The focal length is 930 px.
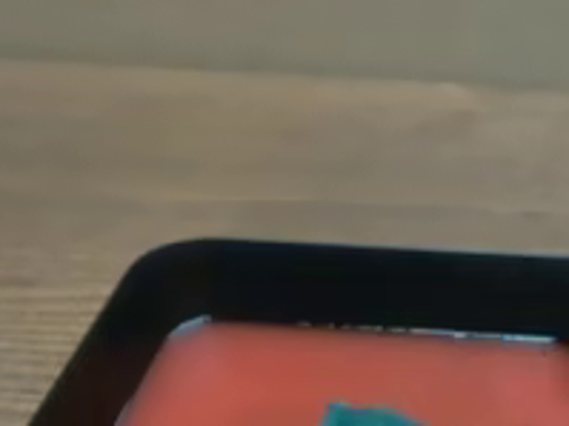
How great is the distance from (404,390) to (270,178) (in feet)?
0.631

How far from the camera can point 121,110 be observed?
0.606 meters

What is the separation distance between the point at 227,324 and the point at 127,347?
0.046 m

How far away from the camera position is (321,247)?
1.212ft

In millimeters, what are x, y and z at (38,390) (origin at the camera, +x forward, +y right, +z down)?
(377, -90, 67)

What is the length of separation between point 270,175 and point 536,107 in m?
0.181

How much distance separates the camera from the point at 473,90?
60.1 centimetres

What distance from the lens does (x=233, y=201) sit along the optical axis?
0.497m

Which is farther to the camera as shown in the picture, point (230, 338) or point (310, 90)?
point (310, 90)

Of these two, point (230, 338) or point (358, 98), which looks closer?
point (230, 338)

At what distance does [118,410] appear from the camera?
35.0 cm

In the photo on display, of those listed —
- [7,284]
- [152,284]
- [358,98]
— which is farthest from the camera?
[358,98]

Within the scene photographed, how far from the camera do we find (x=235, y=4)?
637 mm

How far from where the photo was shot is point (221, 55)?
657mm

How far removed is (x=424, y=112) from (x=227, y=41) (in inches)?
6.10

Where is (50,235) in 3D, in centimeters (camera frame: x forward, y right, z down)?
(47.8, -10.9, 1.1)

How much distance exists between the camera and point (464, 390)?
1.131 ft

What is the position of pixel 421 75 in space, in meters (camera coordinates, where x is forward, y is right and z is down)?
(0.625, 0.093, -0.093)

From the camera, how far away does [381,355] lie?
366mm

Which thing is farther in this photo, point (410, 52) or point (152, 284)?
point (410, 52)

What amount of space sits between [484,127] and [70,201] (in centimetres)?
23.6

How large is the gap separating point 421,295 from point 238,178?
0.579ft

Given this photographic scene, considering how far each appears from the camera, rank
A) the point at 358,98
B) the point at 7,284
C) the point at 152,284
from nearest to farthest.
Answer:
the point at 152,284 < the point at 7,284 < the point at 358,98
